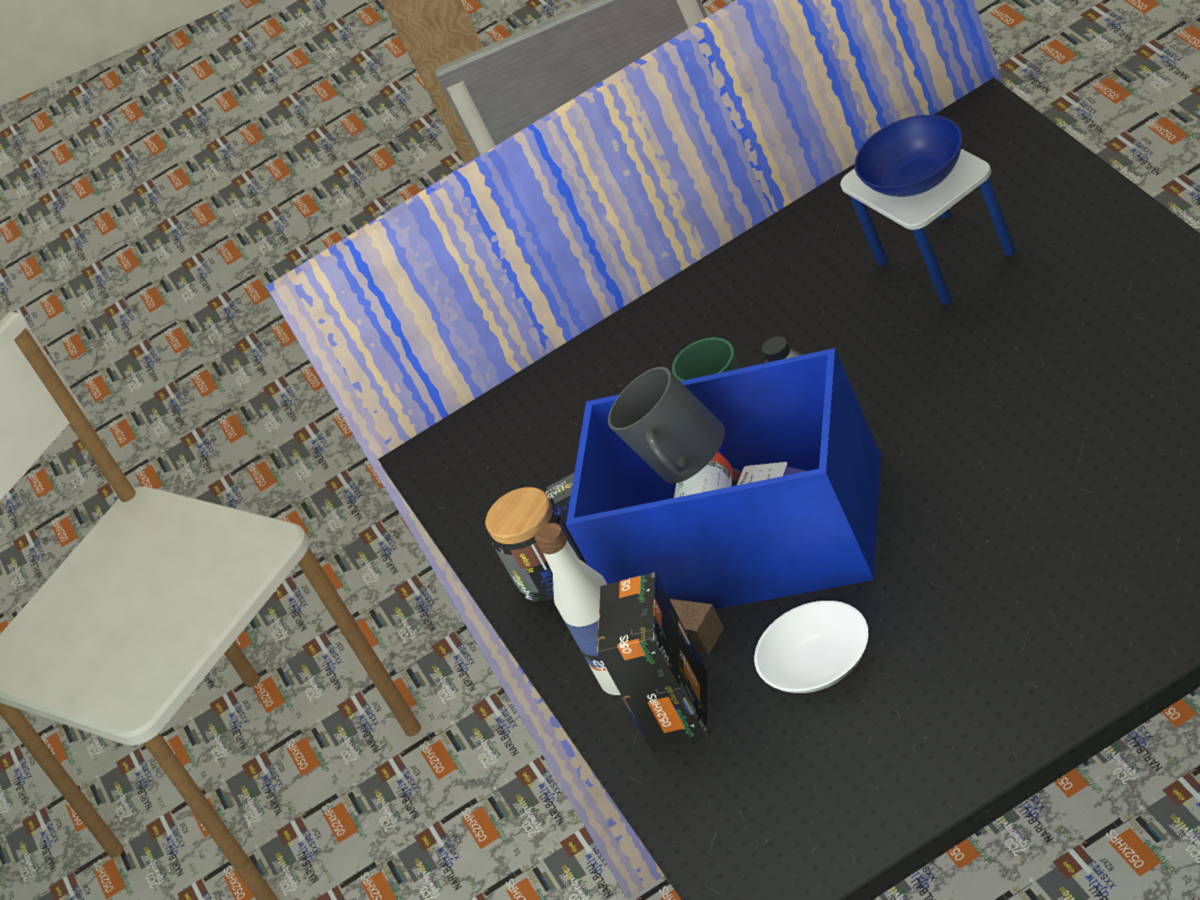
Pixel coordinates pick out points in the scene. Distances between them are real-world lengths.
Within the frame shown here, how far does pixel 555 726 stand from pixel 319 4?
2.943 metres

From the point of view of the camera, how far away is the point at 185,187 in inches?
242.37

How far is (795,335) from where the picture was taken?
11.515 feet

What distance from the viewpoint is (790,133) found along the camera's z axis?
366.1 cm

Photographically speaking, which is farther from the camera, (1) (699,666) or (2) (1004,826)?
(2) (1004,826)

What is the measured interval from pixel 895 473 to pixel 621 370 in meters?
0.467

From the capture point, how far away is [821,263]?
3.594 meters

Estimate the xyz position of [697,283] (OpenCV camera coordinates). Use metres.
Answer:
(0.125, -0.213, 3.659)

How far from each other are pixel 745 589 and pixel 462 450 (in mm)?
549

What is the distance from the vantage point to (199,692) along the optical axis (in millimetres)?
4925

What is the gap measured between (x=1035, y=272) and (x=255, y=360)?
8.096ft

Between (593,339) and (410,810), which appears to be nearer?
(593,339)

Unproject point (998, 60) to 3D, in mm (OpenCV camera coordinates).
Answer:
(750, -733, 5384)

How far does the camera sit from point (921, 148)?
3445 millimetres

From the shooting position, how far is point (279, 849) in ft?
14.995

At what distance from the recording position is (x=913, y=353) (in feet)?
11.164
